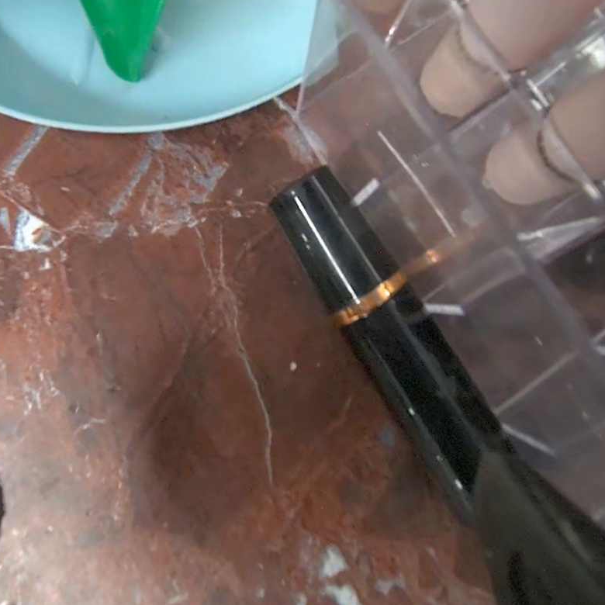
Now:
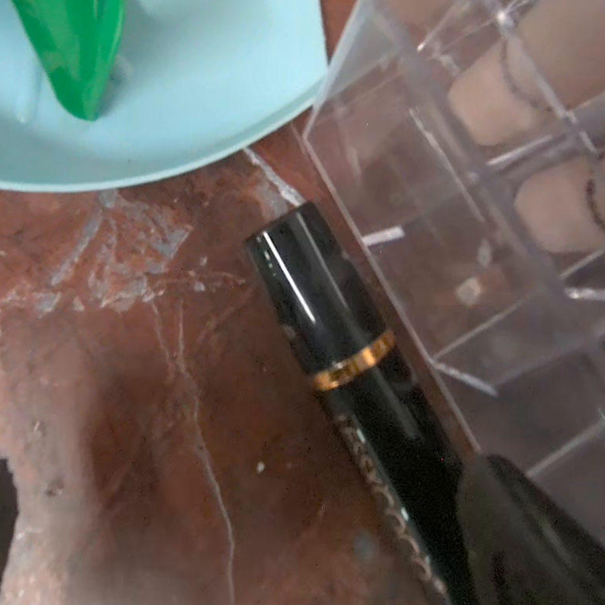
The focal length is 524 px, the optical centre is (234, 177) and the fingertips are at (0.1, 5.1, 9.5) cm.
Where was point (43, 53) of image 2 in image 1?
[96, 24]
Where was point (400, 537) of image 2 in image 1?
[416, 436]
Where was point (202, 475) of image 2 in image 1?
[242, 373]
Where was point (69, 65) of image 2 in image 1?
[117, 35]
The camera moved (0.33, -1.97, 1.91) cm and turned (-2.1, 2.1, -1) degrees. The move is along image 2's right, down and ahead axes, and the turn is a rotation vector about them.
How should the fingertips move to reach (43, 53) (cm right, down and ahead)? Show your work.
In image 1: (96, 24)
Lens distortion: small, but non-square pixels can throw off triangulation
Depth ≈ 12.2 cm
Right of the camera ≈ -4.5 cm
Down from the camera ≈ -2.7 cm
Offset = (right, down, depth) − fingertips = (-4.5, -2.7, 12.2) − (0.1, 5.1, 9.5) = (-4.6, -7.8, 2.7) cm
Between the fingers? no
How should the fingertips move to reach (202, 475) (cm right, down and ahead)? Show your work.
In image 1: (242, 373)
Lens distortion: small
Without the rotation = (242, 373) rotated by (2.1, -2.1, 1) degrees = (220, 351)
Disparity in y = 351 − 475 = -124 px
Pixels from centre = 351 − 177 = 174 px
Depth = (focal length × move down − pixels from centre × move ahead) / disparity = (524 × (-1.97) − 174 × 1.91) / (-124) = (-1032.28 − 332.34) / (-124) = -1364.62 / (-124) = 11.0 cm
Right of the camera ≈ -0.7 cm
Down from the camera ≈ 5.8 cm
Offset = (right, down, depth) − fingertips = (-0.7, 5.8, 11.0) − (0.1, 5.1, 9.5) = (-0.8, 0.7, 1.5) cm
Between the fingers? maybe
